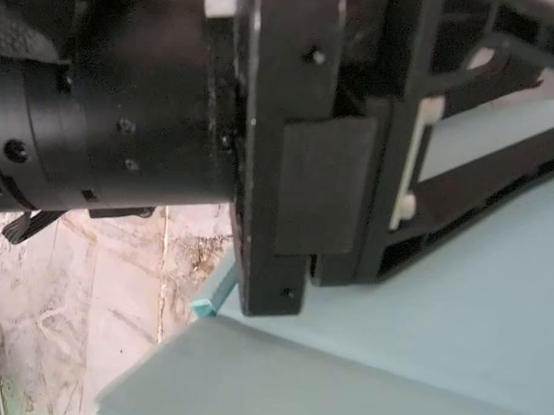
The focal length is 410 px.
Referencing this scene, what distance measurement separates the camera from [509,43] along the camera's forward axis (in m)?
0.088

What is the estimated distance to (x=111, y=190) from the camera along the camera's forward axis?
0.093 m

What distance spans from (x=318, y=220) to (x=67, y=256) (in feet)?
1.023

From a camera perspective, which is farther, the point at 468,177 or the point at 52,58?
the point at 468,177

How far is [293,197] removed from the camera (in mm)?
76

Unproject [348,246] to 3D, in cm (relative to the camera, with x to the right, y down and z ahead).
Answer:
(1.3, 0.7, 8.7)

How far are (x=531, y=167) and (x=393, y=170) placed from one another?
0.045 metres

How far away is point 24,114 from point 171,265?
0.609 ft

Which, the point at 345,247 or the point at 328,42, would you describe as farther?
the point at 345,247

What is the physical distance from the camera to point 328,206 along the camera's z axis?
80mm

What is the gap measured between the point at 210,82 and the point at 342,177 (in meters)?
0.034

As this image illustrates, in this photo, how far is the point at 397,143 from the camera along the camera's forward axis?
0.270 feet

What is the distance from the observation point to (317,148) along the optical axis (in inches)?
2.84

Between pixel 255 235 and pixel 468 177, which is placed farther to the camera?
pixel 468 177

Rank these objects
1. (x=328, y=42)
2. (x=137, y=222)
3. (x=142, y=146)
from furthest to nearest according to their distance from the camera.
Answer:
1. (x=137, y=222)
2. (x=142, y=146)
3. (x=328, y=42)

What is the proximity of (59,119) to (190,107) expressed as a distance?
0.028m

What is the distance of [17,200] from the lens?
0.090 m

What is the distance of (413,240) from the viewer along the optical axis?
105 mm

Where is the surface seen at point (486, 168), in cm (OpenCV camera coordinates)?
(4.9, -0.9, 11.2)

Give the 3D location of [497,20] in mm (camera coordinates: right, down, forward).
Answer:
(39, -32, 86)

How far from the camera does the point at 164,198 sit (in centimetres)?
9.9

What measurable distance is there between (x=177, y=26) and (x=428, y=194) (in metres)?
0.069

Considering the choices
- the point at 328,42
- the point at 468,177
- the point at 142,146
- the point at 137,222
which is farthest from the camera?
the point at 137,222
